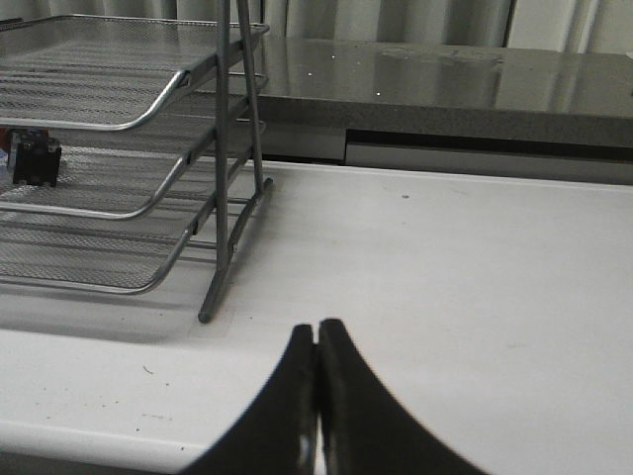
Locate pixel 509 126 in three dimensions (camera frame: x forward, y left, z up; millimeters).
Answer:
(630, -252, 128)

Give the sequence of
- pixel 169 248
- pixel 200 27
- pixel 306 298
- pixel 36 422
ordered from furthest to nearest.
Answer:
pixel 200 27
pixel 169 248
pixel 306 298
pixel 36 422

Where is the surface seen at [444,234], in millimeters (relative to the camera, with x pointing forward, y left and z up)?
(529, -142, -9)

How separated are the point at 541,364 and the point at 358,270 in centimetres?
17.1

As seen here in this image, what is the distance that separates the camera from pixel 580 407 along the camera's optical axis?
0.328m

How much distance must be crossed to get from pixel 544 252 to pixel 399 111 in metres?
0.256

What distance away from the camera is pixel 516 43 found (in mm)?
1107

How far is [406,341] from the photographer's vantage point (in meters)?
0.377

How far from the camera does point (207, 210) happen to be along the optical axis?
0.400 m

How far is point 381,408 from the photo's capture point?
7.6 centimetres

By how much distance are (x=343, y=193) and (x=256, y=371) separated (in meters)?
0.311

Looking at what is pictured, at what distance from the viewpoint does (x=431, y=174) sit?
672mm

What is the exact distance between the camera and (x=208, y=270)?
17.78 inches

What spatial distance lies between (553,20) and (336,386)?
1198 millimetres

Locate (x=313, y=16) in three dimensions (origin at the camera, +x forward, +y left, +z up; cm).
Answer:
(116.8, 0.1, 50.0)

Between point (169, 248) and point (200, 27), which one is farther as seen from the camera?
point (200, 27)

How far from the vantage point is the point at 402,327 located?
0.392 metres

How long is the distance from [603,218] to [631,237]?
4.5 cm

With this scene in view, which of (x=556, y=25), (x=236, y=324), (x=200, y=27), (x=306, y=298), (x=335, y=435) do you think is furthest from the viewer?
(x=556, y=25)

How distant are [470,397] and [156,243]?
308 mm

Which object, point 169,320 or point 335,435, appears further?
point 169,320

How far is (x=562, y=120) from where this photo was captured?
0.618 m

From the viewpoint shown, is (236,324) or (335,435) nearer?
(335,435)
